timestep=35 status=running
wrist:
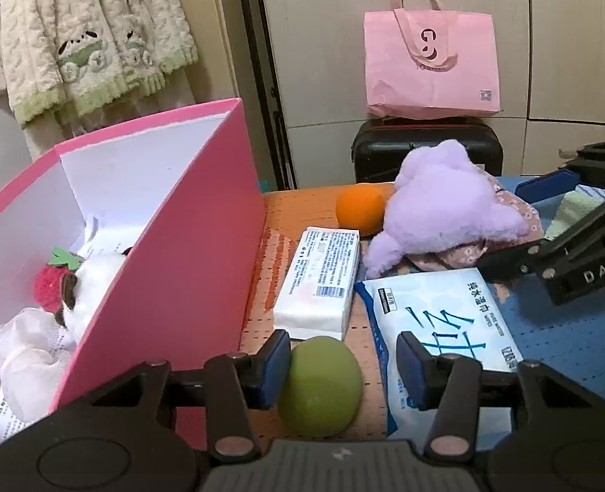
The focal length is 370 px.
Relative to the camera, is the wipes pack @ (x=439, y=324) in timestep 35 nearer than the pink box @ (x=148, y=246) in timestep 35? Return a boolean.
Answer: False
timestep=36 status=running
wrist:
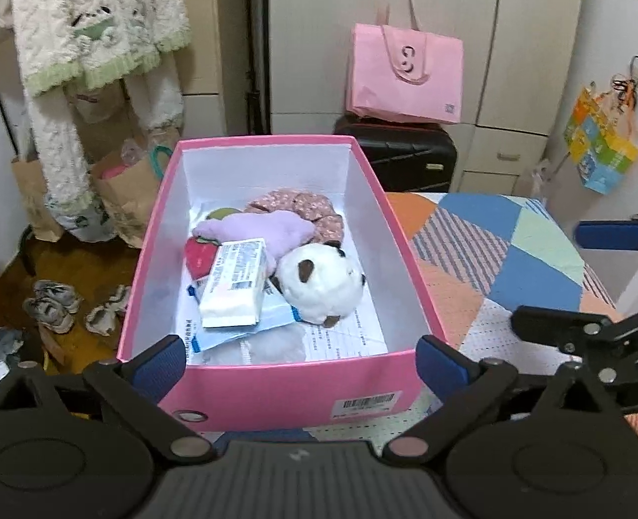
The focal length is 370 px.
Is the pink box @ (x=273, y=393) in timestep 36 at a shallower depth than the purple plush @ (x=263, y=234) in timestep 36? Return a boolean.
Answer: True
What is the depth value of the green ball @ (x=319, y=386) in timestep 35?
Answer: 137 mm
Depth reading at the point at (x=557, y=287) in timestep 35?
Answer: 151 mm
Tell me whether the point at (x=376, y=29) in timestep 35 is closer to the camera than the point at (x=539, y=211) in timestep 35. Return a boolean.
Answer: False
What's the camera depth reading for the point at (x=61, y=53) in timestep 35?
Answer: 605 mm
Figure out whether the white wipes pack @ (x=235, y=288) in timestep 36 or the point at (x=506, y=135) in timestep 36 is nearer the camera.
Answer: The white wipes pack @ (x=235, y=288) in timestep 36
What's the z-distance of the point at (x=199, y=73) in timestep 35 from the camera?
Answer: 1037 mm
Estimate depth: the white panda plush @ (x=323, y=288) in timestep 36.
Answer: 310 mm
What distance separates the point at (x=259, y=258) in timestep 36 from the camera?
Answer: 291 mm
